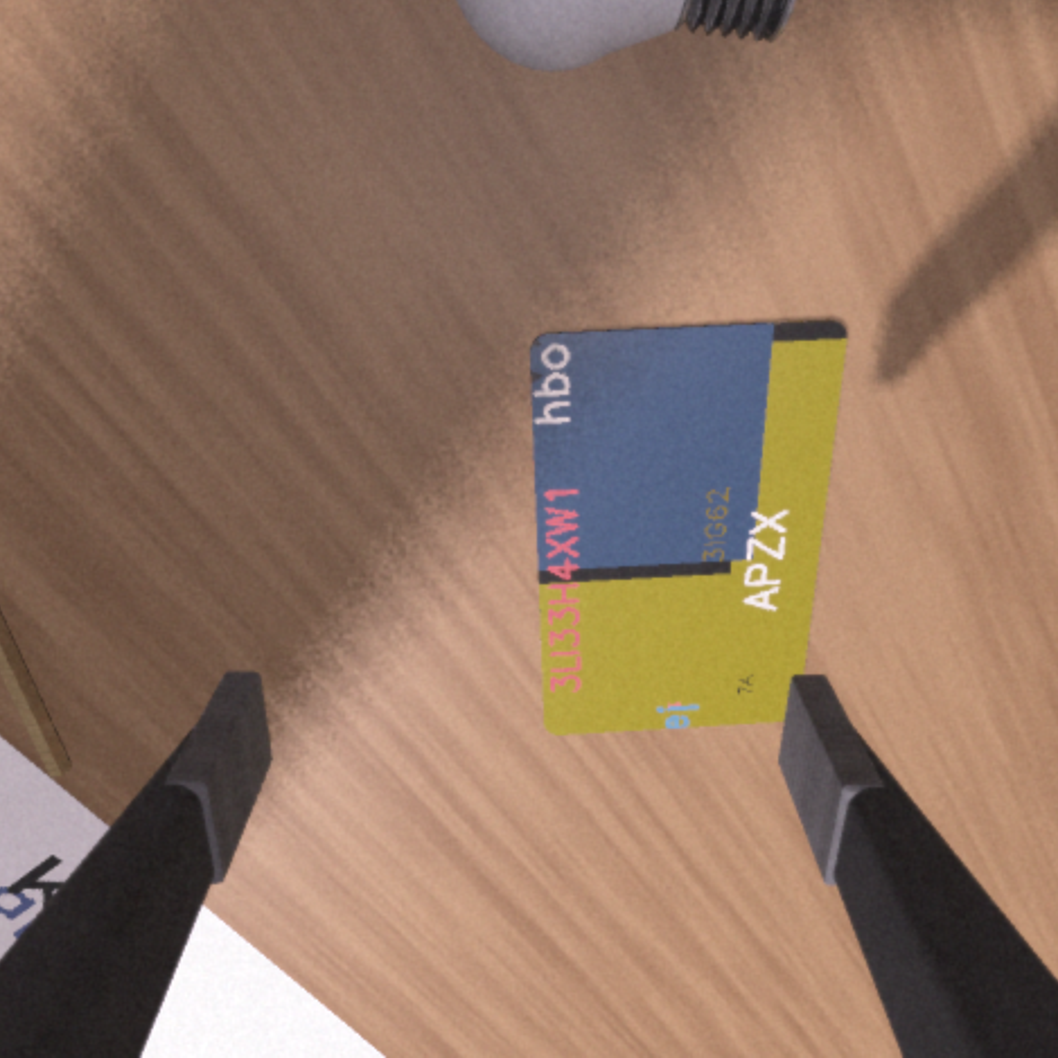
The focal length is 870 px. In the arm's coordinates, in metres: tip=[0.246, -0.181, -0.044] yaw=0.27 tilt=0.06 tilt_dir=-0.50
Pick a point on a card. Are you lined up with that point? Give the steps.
Card: at (680, 517)
Spot straight below the gripper: (515, 538)
Gap right in the image ≈ 0.030 m
Gap up in the image ≈ 0.004 m
Image right, in the arm's axes = (cos(yaw), sin(yaw)) = (cos(0.27), sin(0.27)) = (0.964, 0.267)
Image up, in the arm's axes = (-sin(yaw), cos(yaw)) = (-0.267, 0.964)
Move = gap right · image right + gap up · image up = 0.030 · (0.964, 0.267) + 0.004 · (-0.267, 0.964) = (0.028, 0.012) m
New position = tip + move = (0.246, -0.181) + (0.028, 0.012) = (0.274, -0.169) m
Distance to move = √(0.028² + 0.012²) = 0.030 m
Lined up (within 0.02 m)? 0.030 ≥ 0.02, so no
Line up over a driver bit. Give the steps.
Driver bit: at (16, 680)
Spot straight below the gripper: (515, 538)
Gap right in the image ≈ -0.096 m
Gap up in the image ≈ -0.027 m
Image right, in the arm's axes = (cos(yaw), sin(yaw)) = (cos(0.27), sin(0.27)) = (0.964, 0.267)
Image up, in the arm's axes = (-sin(yaw), cos(yaw)) = (-0.267, 0.964)
Move = gap right · image right + gap up · image up = -0.096 · (0.964, 0.267) + (-0.027) · (-0.267, 0.964) = (-0.085, -0.052) m
New position = tip + move = (0.246, -0.181) + (-0.085, -0.052) = (0.161, -0.233) m
Distance to move = √((-0.085)² + (-0.052)²) = 0.100 m
Already lined up (within 0.02 m)? 0.100 ≥ 0.02, so no
